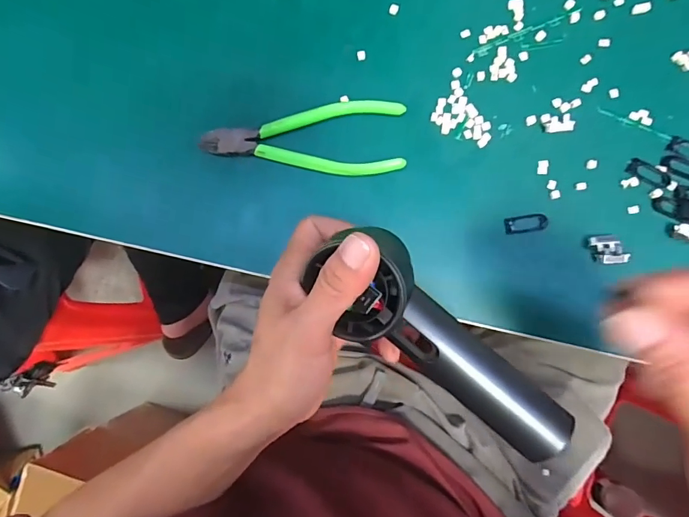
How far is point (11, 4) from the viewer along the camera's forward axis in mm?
409

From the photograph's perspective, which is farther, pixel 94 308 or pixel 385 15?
pixel 94 308

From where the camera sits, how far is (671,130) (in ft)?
1.03

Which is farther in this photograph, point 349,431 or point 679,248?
point 349,431

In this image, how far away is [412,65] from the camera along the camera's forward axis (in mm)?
323

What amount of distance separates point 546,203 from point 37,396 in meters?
1.20

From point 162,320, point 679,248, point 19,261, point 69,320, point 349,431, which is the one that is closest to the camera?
point 679,248

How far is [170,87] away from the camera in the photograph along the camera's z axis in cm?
53.3

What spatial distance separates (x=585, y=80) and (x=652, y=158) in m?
0.07

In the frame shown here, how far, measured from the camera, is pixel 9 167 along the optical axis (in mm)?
428

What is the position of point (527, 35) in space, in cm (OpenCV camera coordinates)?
(13.4, -16.5, 32.1)

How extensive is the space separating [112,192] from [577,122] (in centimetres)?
51.4

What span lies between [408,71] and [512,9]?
8.9 centimetres

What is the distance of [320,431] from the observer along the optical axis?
15.79 inches

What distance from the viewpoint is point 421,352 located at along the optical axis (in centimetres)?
24.4

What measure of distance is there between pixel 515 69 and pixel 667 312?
0.707 ft

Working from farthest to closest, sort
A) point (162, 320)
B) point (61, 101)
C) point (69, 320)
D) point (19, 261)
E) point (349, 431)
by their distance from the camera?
point (162, 320)
point (69, 320)
point (19, 261)
point (61, 101)
point (349, 431)

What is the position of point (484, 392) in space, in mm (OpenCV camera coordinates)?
(75, 72, 240)

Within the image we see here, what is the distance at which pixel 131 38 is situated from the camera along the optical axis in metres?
0.49

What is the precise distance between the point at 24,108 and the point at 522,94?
0.48 meters

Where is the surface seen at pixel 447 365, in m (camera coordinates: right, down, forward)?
(0.056, 0.059, 0.242)

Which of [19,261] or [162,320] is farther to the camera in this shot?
[162,320]

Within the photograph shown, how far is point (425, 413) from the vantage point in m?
0.45
